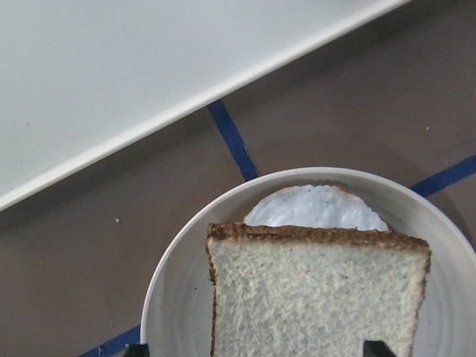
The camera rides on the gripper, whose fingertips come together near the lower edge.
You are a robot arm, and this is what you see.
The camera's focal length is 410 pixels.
1. whats the distance to the plate at 454,350 from the gripper fingers
Use cm. Digits only.
15.0
